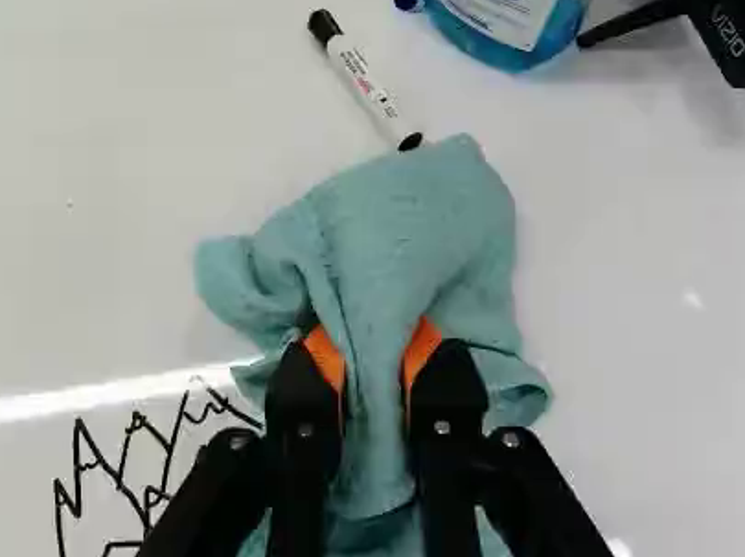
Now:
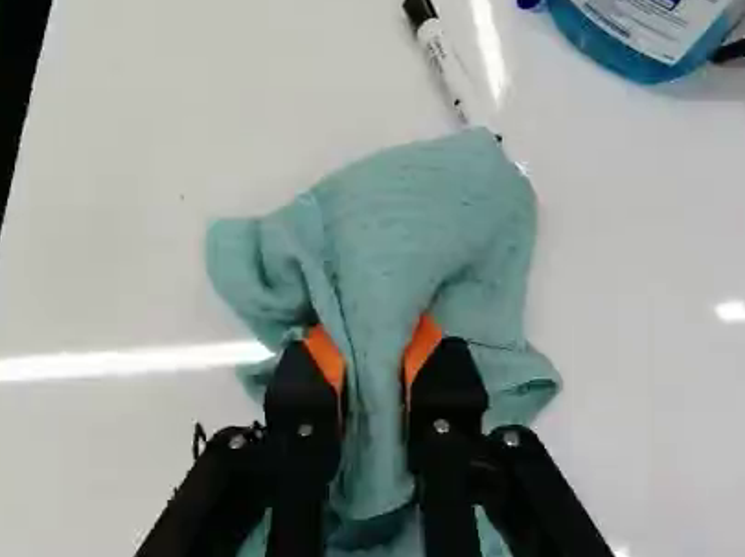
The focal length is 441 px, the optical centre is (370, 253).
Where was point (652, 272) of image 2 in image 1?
[518, 243]
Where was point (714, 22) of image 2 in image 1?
[555, 8]
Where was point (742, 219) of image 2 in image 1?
[604, 188]
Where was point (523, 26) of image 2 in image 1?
[408, 27]
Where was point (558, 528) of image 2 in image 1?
on the gripper
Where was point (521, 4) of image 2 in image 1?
[400, 6]
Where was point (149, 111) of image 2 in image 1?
[43, 127]
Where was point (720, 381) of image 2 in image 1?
[580, 338]
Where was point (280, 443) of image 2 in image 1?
on the gripper
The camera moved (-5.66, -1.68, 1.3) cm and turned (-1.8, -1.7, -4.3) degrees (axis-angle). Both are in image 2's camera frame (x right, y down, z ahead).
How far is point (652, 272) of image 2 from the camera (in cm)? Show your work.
Match in image 1: (518, 243)
Lens distortion: small
With the camera's turn undone = (518, 243) rotated by (1.8, 1.7, 4.3) degrees = (534, 241)
Disparity in x = 534 - 652 = -118 px
Pixels from centre = 534 - 370 = 164 px
Depth = (focal length × move right - pixels from centre × move ahead) / disparity = (441 × (-5.66) - 164 × 1.3) / (-118) = (-2496.06 - 213.2) / (-118) = -2709.26 / (-118) = 23.0 cm
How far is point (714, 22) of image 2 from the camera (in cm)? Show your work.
Match in image 1: (555, 8)
Lens distortion: small
With the camera's turn undone = (555, 8) rotated by (1.8, 1.7, 4.3) degrees = (593, 2)
Disparity in x = 593 - 714 = -121 px
Pixels from centre = 593 - 370 = 223 px
Depth = (focal length × move right - pixels from centre × move ahead) / disparity = (441 × (-5.66) - 223 × 1.3) / (-121) = (-2496.06 - 289.9) / (-121) = -2785.96 / (-121) = 23.0 cm
